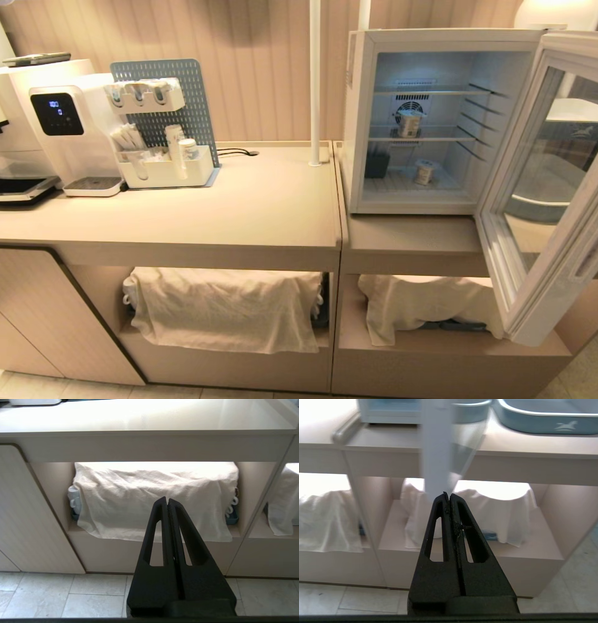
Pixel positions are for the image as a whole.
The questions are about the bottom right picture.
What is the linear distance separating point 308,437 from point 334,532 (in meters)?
0.442

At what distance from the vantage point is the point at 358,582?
1100 mm

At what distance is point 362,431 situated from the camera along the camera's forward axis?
596mm

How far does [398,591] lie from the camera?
3.771ft

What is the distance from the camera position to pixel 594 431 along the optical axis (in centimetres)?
64.2

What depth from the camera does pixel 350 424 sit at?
22.65 inches

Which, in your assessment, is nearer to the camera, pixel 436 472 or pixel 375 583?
pixel 436 472

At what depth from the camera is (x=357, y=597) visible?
110.5 cm

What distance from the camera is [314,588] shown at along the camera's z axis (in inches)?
43.94

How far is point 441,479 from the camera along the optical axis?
0.311m

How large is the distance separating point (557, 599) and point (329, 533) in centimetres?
126.7

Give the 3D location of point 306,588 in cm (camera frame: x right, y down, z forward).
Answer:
(-83.4, 45.7, 111.2)

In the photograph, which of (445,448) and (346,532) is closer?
(445,448)

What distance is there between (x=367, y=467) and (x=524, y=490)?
59.4 centimetres

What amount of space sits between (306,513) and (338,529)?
0.159 m

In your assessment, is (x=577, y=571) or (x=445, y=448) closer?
(x=445, y=448)

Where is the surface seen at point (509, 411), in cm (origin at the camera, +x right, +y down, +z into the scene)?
(18.7, -30.9, 64.2)

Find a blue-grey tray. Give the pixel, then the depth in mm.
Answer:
(556,414), 605 mm
